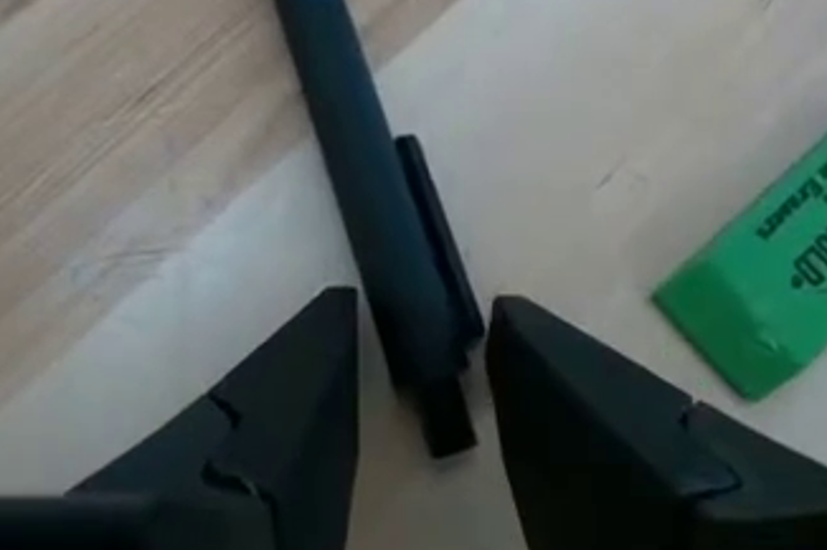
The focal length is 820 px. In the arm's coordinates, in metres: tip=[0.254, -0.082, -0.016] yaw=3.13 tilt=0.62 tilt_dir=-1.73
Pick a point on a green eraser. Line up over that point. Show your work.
Green eraser: at (825, 236)
Spot straight below the gripper: (428, 340)
Error right in the picture: about 0.054 m
Error up in the picture: about 0.014 m
Picture right, in the arm's axes = (cos(yaw), sin(yaw)) = (cos(3.13), sin(3.13)) = (-1.000, 0.012)
Picture up, in the arm's axes = (-sin(yaw), cos(yaw)) = (-0.012, -1.000)
Move = error right * picture right + error up * picture up = 0.054 * (-1.000, 0.012) + 0.014 * (-0.012, -1.000) = (-0.054, -0.013) m
Target = tip + move = (0.254, -0.082) + (-0.054, -0.013) = (0.200, -0.095) m
Distance to move = sqrt((-0.054)^2 + (-0.013)^2) = 0.056 m
Lined up to begin with (within 0.02 m)? 0.056 >= 0.02, so no
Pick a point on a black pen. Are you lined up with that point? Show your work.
Black pen: at (325, 64)
Spot straight below the gripper: (428, 340)
Error right in the picture: about -0.014 m
Error up in the picture: about 0.039 m
Picture right, in the arm's axes = (cos(yaw), sin(yaw)) = (cos(3.13), sin(3.13)) = (-1.000, 0.012)
Picture up, in the arm's axes = (-sin(yaw), cos(yaw)) = (-0.012, -1.000)
Move = error right * picture right + error up * picture up = -0.014 * (-1.000, 0.012) + 0.039 * (-0.012, -1.000) = (0.014, -0.039) m
Target = tip + move = (0.254, -0.082) + (0.014, -0.039) = (0.268, -0.121) m
Distance to move = sqrt(0.014^2 + (-0.039)^2) = 0.041 m
Lined up (within 0.02 m)? 0.041 >= 0.02, so no
